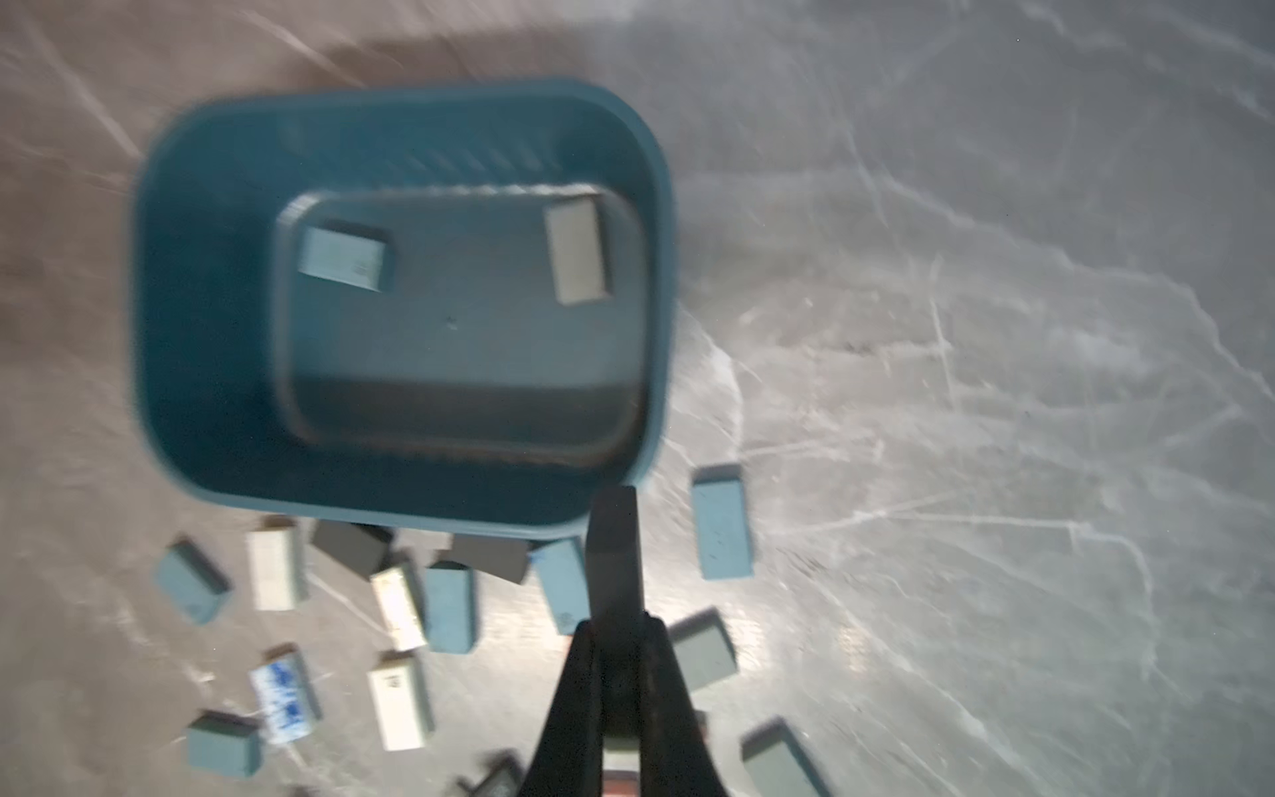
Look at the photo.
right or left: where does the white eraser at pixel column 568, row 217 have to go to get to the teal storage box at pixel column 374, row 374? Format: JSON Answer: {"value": "left"}
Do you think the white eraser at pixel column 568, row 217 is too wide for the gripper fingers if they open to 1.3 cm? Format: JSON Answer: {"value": true}
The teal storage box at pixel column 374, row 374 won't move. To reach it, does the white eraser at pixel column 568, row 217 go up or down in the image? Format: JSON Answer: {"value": "down"}
